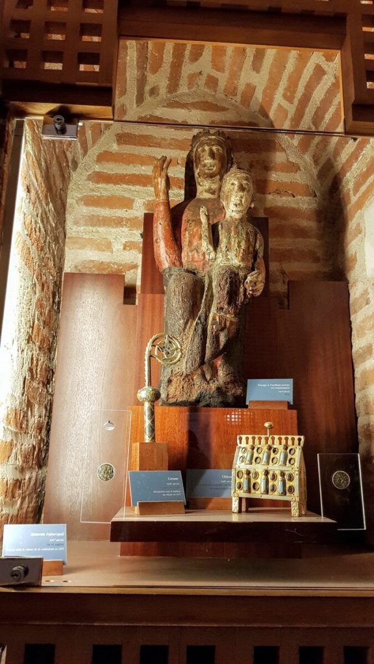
### Before I do anything, I need to know how wide the mahogany panel at (87, 391) is.
Approx. 0.24 metres.

### how big is the wooden display platform at (224, 527) lengthwise
Approx. 0.55 metres.

### Tell me how wide the carved wooden madonna figure at (207, 273) is.
Approx. 0.31 metres.

### Along whichever side is longest, how long is the carved wooden madonna figure at (207, 273)?
Approx. 0.83 metres.

### Work out how long the mahogany panel at (87, 391) is.
Approx. 0.86 metres.

